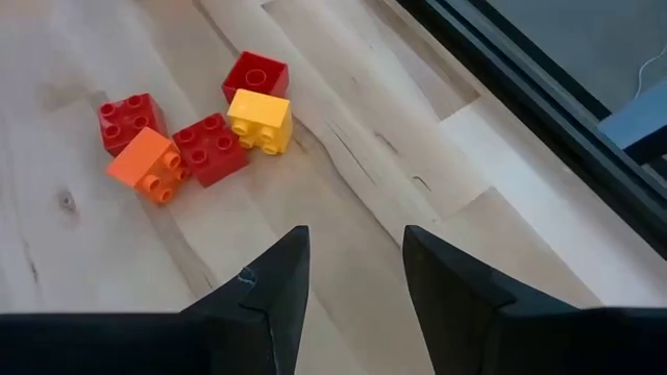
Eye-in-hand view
Is point [325, 80] less than 7 inches away from where the picture was taken?
=> Nope
the depth at point [591, 57]? Roughly is fine.
=> 55 inches
What is the distance between point [543, 203] and point [418, 81], measured point to point? Roughly is fine.
=> 5 inches
